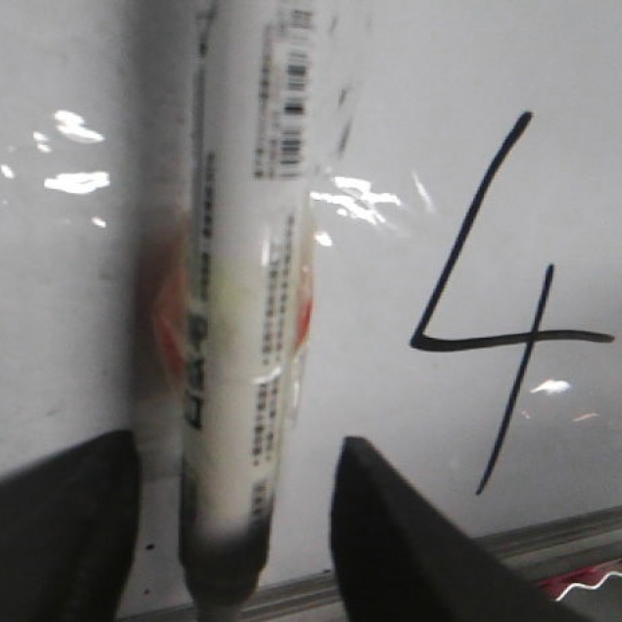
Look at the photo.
**Could you tell me the side and height adjustment to line the gripper up with the marker at x=251, y=233? No need to be exact.**
0 cm to the right and 5 cm up in the tool frame.

**Guess how far the marker at x=251, y=233 is from the lens. No need to be exact.**
9 cm.

